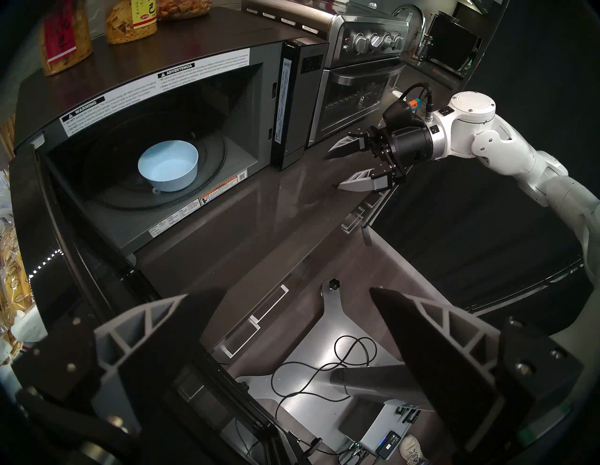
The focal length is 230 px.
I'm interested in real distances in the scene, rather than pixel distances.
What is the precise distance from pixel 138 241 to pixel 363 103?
0.732 meters

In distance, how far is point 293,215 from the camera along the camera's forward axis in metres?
0.534

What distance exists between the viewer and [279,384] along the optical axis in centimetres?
98.4

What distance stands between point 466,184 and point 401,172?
826 millimetres

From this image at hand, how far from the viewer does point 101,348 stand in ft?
0.179

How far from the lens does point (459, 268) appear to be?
47.12 inches

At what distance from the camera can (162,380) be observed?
0.064 metres

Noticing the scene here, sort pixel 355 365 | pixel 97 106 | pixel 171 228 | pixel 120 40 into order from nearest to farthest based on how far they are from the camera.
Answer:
pixel 97 106, pixel 120 40, pixel 171 228, pixel 355 365

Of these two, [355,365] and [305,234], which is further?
[355,365]

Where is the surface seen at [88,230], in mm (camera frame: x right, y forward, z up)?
(-273, 255, 1)

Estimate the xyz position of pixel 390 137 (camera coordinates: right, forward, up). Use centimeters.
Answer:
(14.4, 34.6, 14.7)

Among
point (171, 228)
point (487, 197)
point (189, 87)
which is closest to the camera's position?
point (171, 228)

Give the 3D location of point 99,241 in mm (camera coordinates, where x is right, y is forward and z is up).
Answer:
(-277, 278, -14)

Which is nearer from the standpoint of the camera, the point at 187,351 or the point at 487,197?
the point at 187,351

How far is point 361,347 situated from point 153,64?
1302 millimetres

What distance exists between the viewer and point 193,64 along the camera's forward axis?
27.0cm

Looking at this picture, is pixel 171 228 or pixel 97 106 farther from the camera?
pixel 171 228

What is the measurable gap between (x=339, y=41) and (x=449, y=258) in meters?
1.228

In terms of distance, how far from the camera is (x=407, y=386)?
50.2 cm

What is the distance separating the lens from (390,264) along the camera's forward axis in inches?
58.37

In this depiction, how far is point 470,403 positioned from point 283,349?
121.9 cm

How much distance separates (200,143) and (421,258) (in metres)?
1.370

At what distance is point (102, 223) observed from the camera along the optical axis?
15.16 inches
